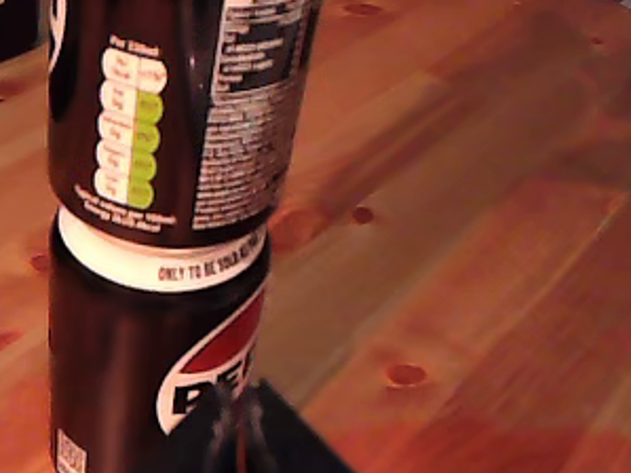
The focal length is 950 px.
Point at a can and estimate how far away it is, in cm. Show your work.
Position in the image: (153, 328)
Opposite edges: (51, 353), (247, 374)
Size in pixels = √((247 − 51)² + (374 − 353)²) = 197 px
Actual size ≈ 5.8 cm
Distance from the camera = focal length × actual size ÷ size in pixels = 950 × 5.8 ÷ 197 = 28.0 cm
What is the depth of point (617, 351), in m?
0.402
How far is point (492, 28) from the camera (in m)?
0.639
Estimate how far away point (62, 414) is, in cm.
29.7
